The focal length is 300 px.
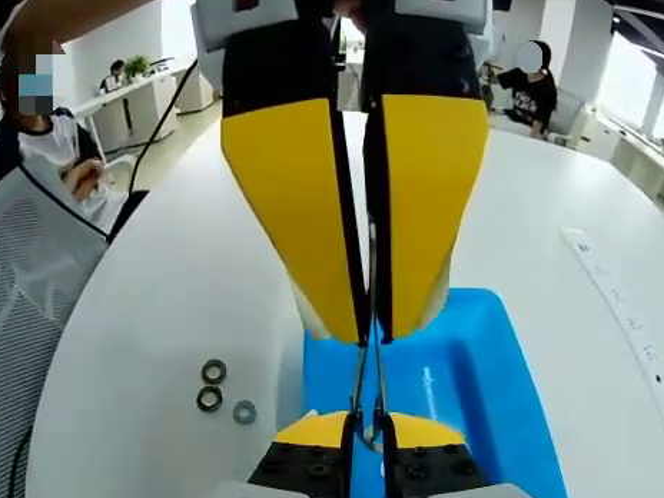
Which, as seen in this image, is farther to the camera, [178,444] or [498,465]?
[178,444]

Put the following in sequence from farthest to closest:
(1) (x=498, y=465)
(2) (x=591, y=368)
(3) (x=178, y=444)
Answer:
(2) (x=591, y=368) > (3) (x=178, y=444) > (1) (x=498, y=465)

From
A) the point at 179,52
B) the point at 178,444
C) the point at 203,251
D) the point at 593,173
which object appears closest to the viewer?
the point at 178,444

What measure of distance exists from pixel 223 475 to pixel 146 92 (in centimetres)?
345.1

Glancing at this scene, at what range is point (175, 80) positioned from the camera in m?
2.818

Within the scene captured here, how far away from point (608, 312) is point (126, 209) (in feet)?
3.470

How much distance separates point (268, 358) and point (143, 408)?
0.103 metres

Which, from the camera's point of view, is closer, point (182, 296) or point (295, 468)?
point (295, 468)

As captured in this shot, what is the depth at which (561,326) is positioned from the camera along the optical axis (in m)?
0.208

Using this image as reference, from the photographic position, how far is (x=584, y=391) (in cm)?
15.7

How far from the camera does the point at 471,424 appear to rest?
15.2 centimetres

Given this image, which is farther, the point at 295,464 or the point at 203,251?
the point at 203,251

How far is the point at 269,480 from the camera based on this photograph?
2.34 inches

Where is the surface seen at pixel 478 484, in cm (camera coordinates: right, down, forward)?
(3.4, 5.7, 5.1)

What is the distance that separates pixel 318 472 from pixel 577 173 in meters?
0.747

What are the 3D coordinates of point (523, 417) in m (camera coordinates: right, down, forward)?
(0.101, 0.089, 0.120)

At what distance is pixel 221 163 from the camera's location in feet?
1.454

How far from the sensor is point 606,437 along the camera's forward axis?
12.2cm

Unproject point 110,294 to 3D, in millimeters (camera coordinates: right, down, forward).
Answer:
(-222, 37, 240)

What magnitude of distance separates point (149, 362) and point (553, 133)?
7.510ft

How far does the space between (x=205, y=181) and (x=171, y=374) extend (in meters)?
0.291

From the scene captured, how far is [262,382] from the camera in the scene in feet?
0.600

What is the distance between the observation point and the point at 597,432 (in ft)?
0.418
